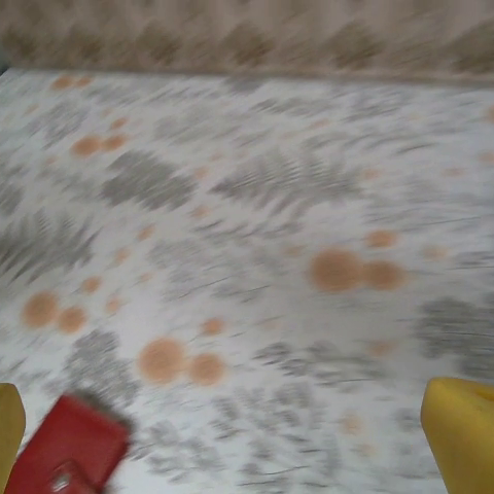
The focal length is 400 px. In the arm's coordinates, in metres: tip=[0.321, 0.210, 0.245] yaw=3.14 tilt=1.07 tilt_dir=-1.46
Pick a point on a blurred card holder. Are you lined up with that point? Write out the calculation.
Blurred card holder: pixel (70, 452)
Spot straight below the gripper: (290, 486)
Gap right in the image ≈ -0.169 m
Gap up in the image ≈ 0.029 m
Image right, in the arm's axes = (cos(yaw), sin(yaw)) = (cos(3.14), sin(3.14)) = (-1.000, 0.002)
Image up, in the arm's axes = (-sin(yaw), cos(yaw)) = (-0.002, -1.000)
Move = gap right × image right + gap up × image up = -0.169 × (-1.000, 0.002) + 0.029 × (-0.002, -1.000) = (0.169, -0.029) m
Goal = tip + move = (0.321, 0.210) + (0.169, -0.029) = (0.490, 0.181) m
Distance to move = √(0.169² + (-0.029)²) = 0.171 m
Lined up (within 0.02 m)? 0.171 ≥ 0.02, so no
